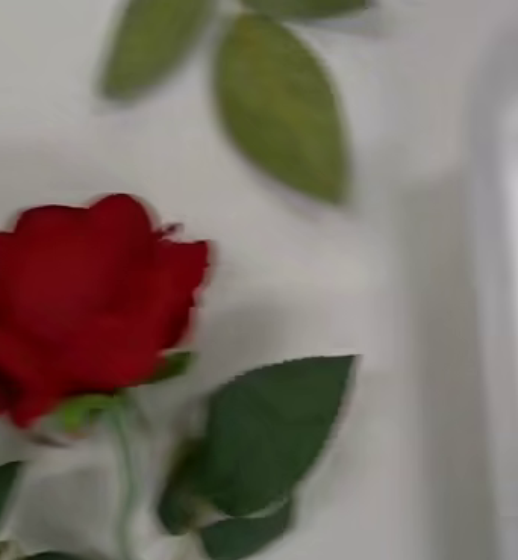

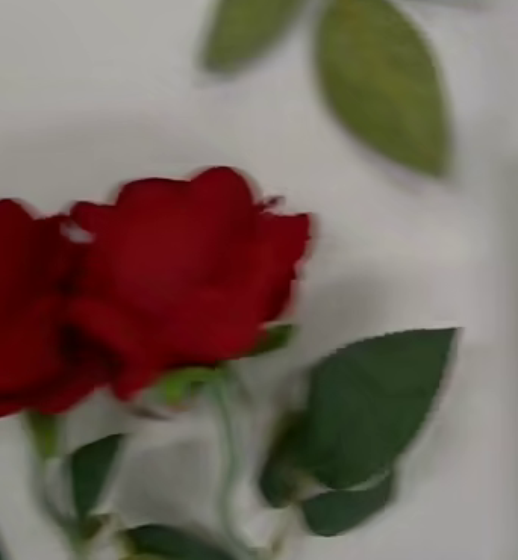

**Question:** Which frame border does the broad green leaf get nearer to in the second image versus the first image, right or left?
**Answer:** right

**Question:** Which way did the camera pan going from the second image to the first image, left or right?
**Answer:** right

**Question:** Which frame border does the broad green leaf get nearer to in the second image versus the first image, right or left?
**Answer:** right

